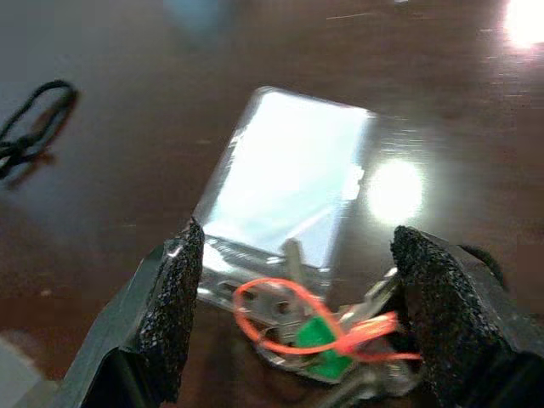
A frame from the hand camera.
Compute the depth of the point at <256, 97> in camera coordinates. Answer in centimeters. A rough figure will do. 18 centimeters
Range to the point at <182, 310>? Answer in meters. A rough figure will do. 0.08 meters
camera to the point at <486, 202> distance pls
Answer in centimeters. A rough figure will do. 12 centimeters
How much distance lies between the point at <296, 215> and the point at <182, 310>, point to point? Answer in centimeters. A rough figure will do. 7 centimeters
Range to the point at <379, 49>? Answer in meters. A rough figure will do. 0.18 meters
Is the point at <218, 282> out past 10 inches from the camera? Nope
